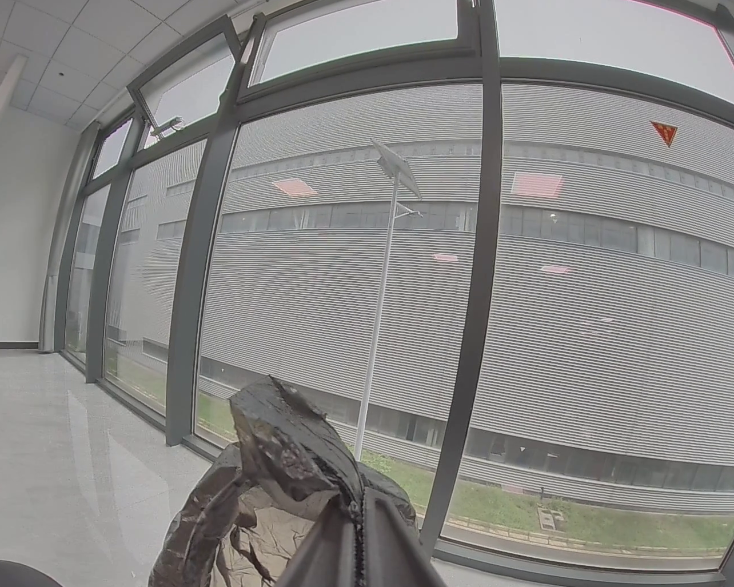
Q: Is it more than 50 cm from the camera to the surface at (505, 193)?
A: yes
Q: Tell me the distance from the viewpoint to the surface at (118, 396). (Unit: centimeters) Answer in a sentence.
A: The surface at (118, 396) sits 178.6 cm from the camera.
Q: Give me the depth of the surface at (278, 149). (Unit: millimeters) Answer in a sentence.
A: The surface at (278, 149) appears at a camera distance of 1486 mm.
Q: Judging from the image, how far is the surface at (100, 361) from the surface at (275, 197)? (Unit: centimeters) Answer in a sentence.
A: A string stretched from the surface at (100, 361) to the surface at (275, 197) would measure 223.4 cm.
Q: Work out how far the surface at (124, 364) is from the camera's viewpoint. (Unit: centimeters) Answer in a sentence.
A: The z-distance from the camera to the surface at (124, 364) is 184.2 cm.
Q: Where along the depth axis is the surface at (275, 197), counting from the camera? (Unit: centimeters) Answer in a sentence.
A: From the viewpoint of this photo, the surface at (275, 197) is 144.5 cm away.
